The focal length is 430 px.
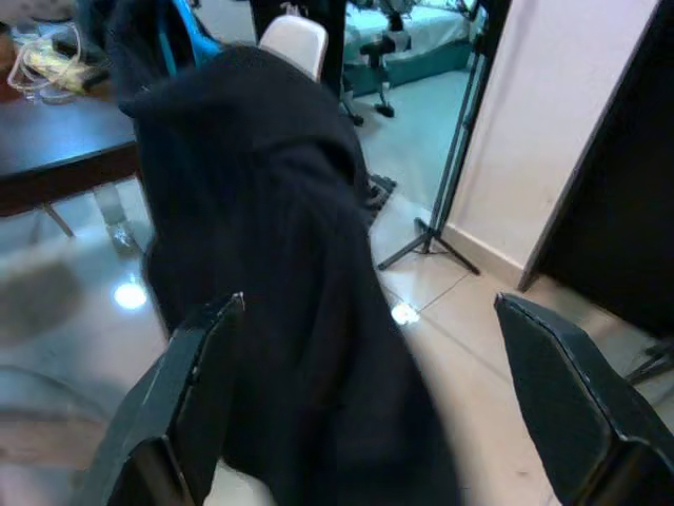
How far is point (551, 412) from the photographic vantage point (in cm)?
8.3

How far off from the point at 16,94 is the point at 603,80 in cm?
124.9

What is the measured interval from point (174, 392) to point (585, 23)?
1185 millimetres

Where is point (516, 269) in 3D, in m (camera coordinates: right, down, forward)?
(0.529, 0.063, 1.256)

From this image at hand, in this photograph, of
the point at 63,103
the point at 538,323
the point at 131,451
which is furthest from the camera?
the point at 63,103

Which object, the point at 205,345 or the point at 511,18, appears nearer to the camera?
the point at 205,345

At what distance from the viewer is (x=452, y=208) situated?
4.581ft

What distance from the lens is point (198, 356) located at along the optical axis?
0.261 feet

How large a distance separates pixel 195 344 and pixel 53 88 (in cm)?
102.9

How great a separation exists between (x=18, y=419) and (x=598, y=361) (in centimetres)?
68.7

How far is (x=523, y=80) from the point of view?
43.06 inches

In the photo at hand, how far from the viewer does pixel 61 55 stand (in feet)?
2.94

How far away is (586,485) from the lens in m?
0.07

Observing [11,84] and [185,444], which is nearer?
[185,444]

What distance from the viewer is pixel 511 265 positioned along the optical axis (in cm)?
126.3

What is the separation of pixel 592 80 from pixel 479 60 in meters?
0.29

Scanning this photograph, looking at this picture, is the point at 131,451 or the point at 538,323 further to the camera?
the point at 538,323

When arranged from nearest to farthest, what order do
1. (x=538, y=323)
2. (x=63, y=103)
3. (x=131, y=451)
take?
(x=131, y=451)
(x=538, y=323)
(x=63, y=103)

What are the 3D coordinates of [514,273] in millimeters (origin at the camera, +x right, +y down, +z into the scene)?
(526, 76, 1265)

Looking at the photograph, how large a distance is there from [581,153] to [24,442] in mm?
1233

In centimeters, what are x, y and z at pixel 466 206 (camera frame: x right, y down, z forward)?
(40.9, -13.4, 135.6)

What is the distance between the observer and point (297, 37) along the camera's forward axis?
1.05 meters

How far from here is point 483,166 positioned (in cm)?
126.0
